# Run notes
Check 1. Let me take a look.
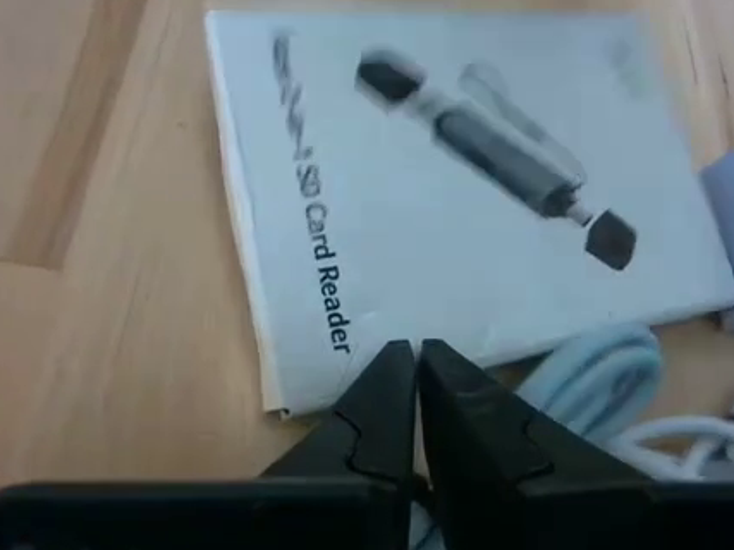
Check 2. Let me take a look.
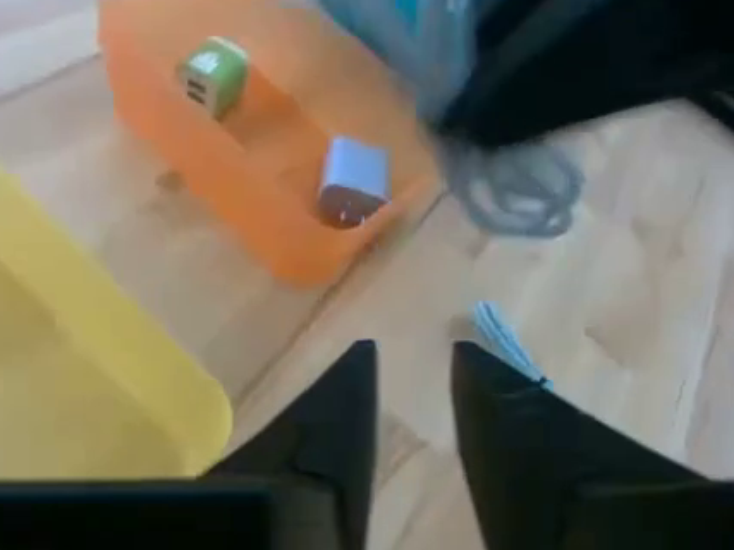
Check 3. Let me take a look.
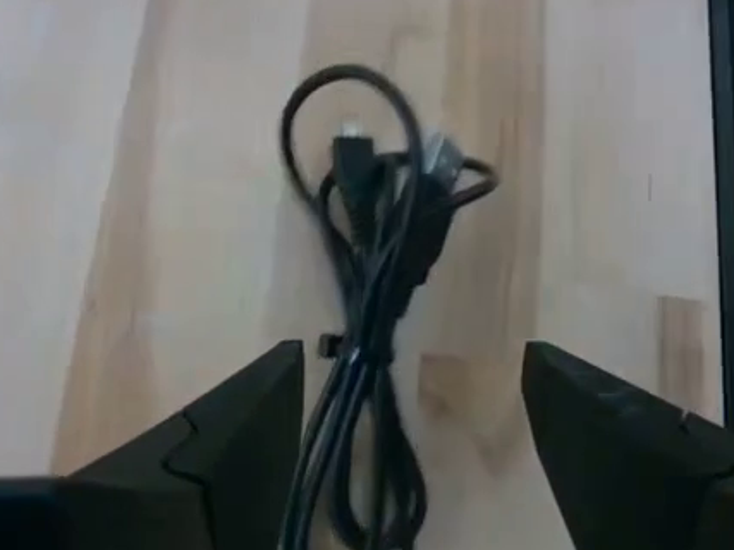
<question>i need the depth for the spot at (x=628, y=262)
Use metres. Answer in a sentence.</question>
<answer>The z-distance from the camera to the spot at (x=628, y=262) is 0.185 m.</answer>
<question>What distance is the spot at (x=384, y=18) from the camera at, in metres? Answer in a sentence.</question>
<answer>The distance between the lens and the spot at (x=384, y=18) is 0.180 m.</answer>
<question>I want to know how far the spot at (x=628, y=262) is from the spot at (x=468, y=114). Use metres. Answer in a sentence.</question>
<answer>The vector from the spot at (x=628, y=262) to the spot at (x=468, y=114) has a length of 0.072 m.</answer>
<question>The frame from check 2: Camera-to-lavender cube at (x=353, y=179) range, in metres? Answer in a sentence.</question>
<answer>From the lens, the lavender cube at (x=353, y=179) is about 0.335 m away.</answer>
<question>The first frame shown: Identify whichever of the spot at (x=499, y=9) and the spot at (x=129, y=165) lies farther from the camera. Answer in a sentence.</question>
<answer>Between the spot at (x=499, y=9) and the spot at (x=129, y=165), the one lying at greater depth is the spot at (x=499, y=9).</answer>
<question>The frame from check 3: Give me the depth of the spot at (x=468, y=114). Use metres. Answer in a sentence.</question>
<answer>The distance from the camera to the spot at (x=468, y=114) comes out to 0.181 m.</answer>
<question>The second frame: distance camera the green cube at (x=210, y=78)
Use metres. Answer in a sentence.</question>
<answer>The green cube at (x=210, y=78) is at a depth of 0.337 m.</answer>
